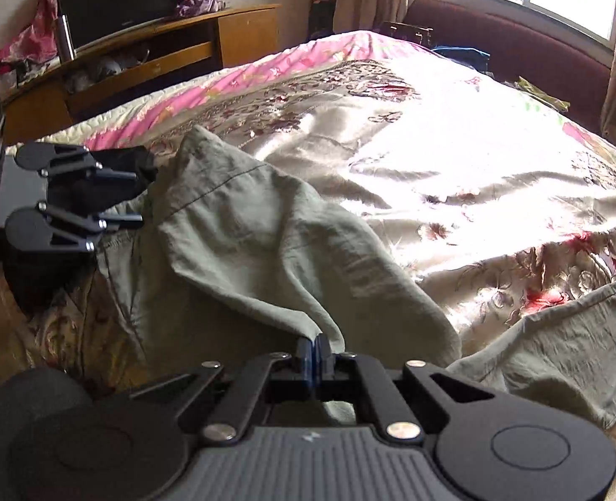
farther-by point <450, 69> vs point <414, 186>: 45 cm.
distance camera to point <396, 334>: 19 cm.
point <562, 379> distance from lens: 17 cm.
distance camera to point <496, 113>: 58 cm.
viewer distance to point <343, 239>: 22 cm.
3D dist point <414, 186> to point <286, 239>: 22 cm.
